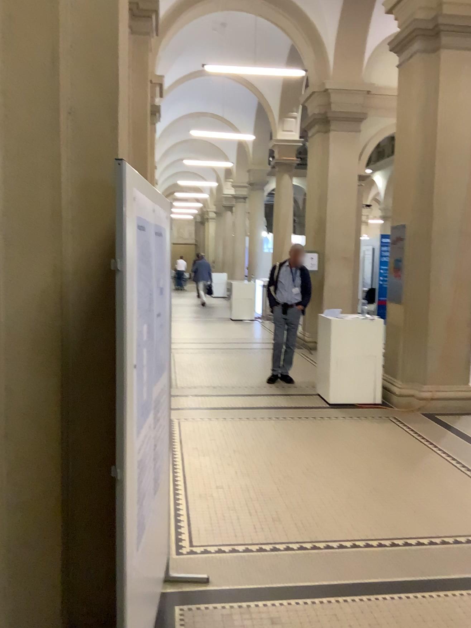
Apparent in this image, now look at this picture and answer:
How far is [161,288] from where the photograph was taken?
7.74 feet

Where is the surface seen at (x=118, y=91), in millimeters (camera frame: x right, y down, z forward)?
(-429, -820, 2098)

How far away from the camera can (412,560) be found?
3.20m

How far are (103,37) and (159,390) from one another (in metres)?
1.38

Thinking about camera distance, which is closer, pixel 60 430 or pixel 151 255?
pixel 60 430

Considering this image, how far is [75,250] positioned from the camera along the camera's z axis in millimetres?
2003

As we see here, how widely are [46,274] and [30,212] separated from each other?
204mm

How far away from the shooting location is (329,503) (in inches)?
153

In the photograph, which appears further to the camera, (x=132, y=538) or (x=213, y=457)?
(x=213, y=457)

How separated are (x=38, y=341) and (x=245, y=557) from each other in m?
1.96

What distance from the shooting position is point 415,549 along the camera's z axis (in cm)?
332

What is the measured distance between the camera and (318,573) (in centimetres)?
305

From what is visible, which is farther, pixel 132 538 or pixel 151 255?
pixel 151 255

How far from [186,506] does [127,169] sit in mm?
2611

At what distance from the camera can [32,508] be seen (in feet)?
6.33

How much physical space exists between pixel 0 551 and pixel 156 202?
1.32m

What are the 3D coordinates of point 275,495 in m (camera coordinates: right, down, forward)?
(0.28, 1.26, 4.00)

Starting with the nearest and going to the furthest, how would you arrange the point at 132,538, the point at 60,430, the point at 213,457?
1. the point at 132,538
2. the point at 60,430
3. the point at 213,457

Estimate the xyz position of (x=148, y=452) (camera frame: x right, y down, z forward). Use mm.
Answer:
(-339, 539, 2235)

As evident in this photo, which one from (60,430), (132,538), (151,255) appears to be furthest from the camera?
(151,255)

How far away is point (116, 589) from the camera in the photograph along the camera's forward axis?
1.77 meters

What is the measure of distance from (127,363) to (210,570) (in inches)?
69.6

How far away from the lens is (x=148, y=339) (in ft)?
7.32
